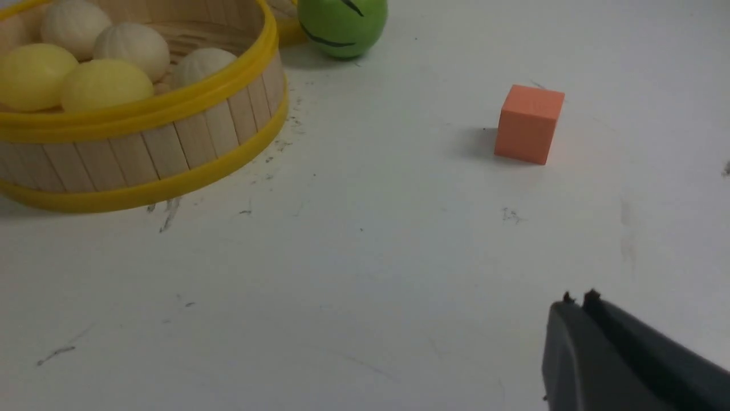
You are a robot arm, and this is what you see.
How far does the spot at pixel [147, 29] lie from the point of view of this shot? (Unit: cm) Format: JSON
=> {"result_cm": 37}
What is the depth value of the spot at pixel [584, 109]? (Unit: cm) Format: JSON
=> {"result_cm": 39}
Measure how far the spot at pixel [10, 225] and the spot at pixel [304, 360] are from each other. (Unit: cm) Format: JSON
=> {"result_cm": 21}
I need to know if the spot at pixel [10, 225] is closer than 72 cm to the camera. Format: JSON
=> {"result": true}
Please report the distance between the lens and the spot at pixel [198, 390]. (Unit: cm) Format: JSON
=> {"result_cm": 23}
